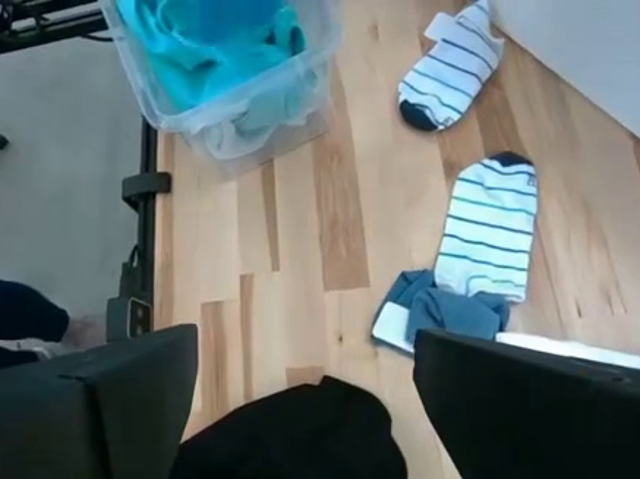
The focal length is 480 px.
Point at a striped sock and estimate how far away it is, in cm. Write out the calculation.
Location: (484, 257)
Opposite edges: (447, 218), (534, 230)
Apparent size = √((534 - 447)² + (230 - 218)²) = 88 px
True size ≈ 8.0 cm
Distance = focal length · true size / apparent size = 480 · 8.0 / 88 = 43.6 cm
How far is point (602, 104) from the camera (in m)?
0.467
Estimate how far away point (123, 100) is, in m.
1.734
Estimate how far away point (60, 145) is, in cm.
173.1
